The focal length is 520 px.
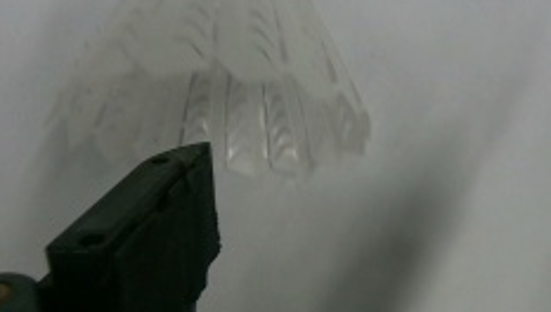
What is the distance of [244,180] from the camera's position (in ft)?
0.461

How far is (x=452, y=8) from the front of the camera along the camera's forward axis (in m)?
0.138

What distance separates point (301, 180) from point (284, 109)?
2.0 cm

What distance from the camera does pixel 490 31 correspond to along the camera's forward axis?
0.137 metres

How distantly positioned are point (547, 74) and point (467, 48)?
0.025 meters

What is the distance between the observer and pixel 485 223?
0.137 metres

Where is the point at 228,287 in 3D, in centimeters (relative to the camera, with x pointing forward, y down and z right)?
(14.1, 3.5, -1.2)

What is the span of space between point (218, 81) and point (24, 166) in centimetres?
5.3

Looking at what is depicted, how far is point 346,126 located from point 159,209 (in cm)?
7.1

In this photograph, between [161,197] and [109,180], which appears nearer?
[161,197]

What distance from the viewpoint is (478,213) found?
13.7cm

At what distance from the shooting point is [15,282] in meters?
0.073

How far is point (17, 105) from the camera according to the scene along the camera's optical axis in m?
0.143

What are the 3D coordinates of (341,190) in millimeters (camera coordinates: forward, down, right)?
(139, 9, 18)

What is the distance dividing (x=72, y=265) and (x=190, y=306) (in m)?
0.026

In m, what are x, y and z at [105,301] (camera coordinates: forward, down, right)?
(0.069, 0.018, -0.021)

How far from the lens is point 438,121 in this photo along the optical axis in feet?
0.453

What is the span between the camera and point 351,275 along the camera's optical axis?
139mm

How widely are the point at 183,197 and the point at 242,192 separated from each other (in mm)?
54

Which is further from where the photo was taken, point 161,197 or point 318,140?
point 318,140

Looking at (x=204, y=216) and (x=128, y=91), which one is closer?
(x=204, y=216)
